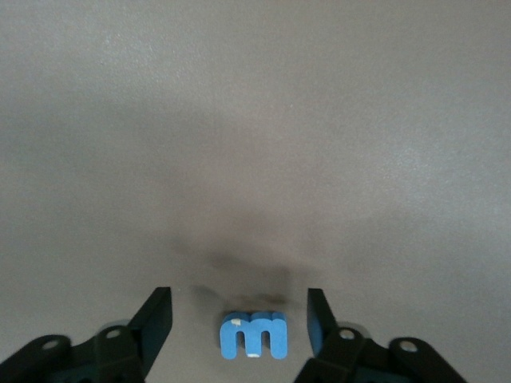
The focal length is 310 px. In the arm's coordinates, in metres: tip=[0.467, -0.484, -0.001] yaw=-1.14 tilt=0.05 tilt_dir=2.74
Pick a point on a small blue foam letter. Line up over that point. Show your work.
Small blue foam letter: at (253, 335)
Where the gripper would land: (239, 309)
Offset right in the image ≈ 0.008 m
Offset up in the image ≈ -0.011 m
Image right, in the arm's axes = (cos(yaw), sin(yaw)) = (cos(-1.14), sin(-1.14)) = (0.418, -0.909)
Image up, in the arm's axes = (-sin(yaw), cos(yaw)) = (0.909, 0.418)
Move = offset right × image right + offset up × image up = 0.008 × (0.418, -0.909) + (-0.011) × (0.909, 0.418) = (-0.007, -0.012) m
New position = tip + move = (0.467, -0.484) + (-0.007, -0.012) = (0.460, -0.496) m
Length of the move = √((-0.007)² + (-0.012)²) = 0.014 m
Lined up before moving (within 0.02 m)? 0.014 < 0.02, so yes
